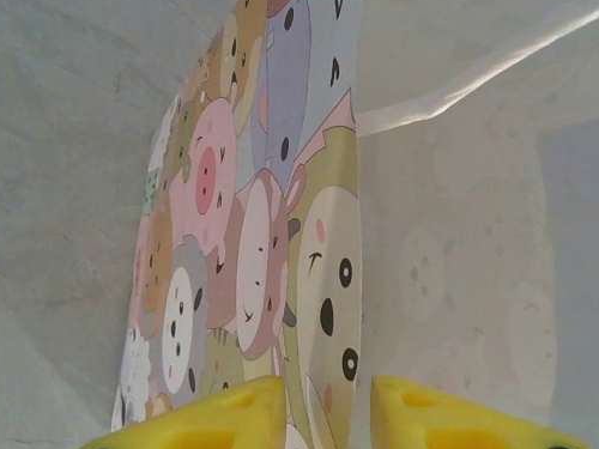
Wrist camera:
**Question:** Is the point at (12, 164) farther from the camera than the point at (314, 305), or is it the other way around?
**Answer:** point at (12, 164)

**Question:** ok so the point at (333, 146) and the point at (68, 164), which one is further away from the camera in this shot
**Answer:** point at (68, 164)

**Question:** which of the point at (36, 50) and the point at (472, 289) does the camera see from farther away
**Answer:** point at (36, 50)

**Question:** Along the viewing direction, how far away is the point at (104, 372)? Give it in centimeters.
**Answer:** 31.1

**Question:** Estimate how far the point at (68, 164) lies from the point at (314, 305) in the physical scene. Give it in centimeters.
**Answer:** 26.4

